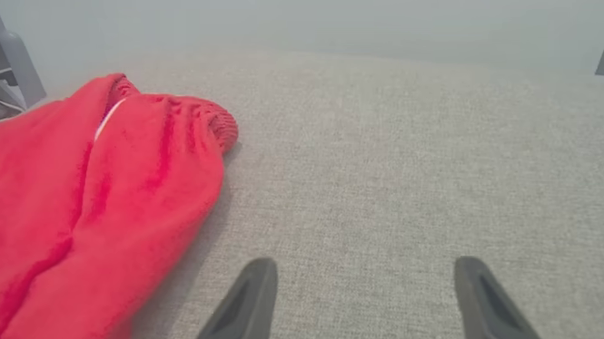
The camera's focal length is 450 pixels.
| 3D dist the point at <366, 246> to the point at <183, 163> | 88 millimetres. |
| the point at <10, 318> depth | 138 millimetres. |
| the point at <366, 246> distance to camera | 189 millimetres. |
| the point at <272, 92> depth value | 327 millimetres. |
